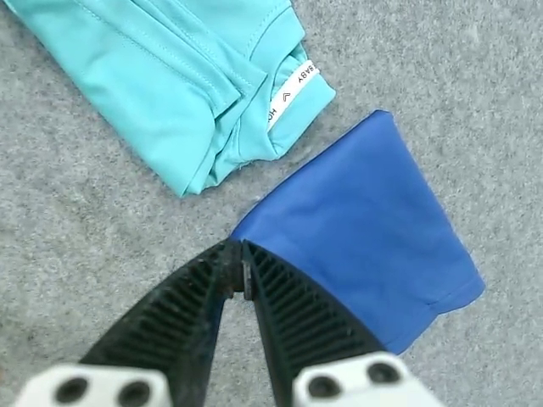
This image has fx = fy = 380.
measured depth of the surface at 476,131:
31.1 cm
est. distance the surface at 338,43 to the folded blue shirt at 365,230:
13.3 cm
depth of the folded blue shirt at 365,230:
28.7 cm
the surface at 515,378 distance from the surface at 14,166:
50.5 cm
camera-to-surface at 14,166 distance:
22.1 cm
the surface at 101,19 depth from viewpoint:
19.9 cm
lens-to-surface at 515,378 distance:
41.6 cm
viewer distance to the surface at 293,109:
22.7 cm
